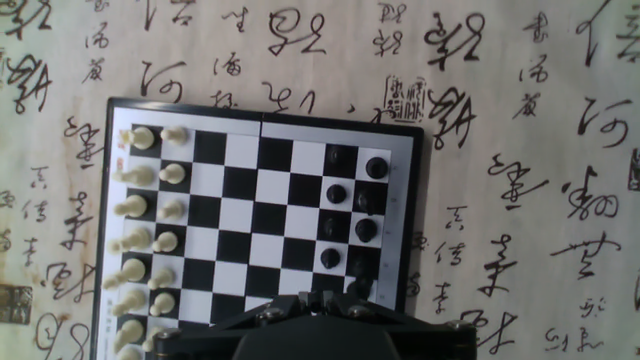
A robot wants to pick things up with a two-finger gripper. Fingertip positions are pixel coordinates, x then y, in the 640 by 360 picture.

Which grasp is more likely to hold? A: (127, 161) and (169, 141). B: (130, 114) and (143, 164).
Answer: B

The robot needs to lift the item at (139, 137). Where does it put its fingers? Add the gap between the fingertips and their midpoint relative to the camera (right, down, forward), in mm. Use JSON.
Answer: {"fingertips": [[121, 145], [164, 130]], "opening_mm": 32, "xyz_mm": [-124, -26, 312]}

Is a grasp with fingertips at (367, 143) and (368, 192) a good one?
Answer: No

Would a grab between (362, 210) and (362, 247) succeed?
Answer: Yes

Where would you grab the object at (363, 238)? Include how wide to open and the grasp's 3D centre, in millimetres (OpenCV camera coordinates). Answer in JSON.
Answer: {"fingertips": [[344, 209], [385, 248]], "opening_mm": 39, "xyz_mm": [29, 36, 310]}

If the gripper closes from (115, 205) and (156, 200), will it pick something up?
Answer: Yes

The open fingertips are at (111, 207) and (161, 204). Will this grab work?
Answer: Yes

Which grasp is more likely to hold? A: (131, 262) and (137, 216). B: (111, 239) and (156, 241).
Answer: B

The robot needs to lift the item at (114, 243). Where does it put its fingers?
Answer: [[111, 236], [156, 242]]

